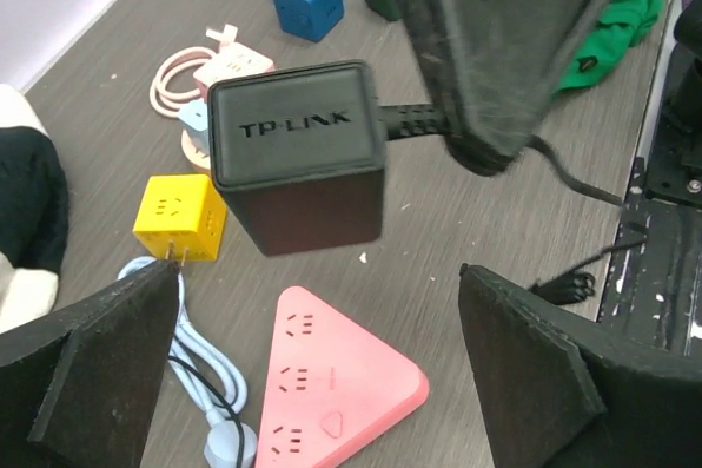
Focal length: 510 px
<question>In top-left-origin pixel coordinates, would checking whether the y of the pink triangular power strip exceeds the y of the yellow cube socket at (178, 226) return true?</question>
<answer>Yes.</answer>
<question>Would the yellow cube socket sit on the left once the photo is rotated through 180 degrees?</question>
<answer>No.</answer>
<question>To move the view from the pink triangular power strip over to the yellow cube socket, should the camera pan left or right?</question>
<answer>Left.</answer>
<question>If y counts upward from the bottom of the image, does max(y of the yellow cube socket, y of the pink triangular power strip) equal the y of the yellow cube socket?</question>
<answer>Yes.</answer>
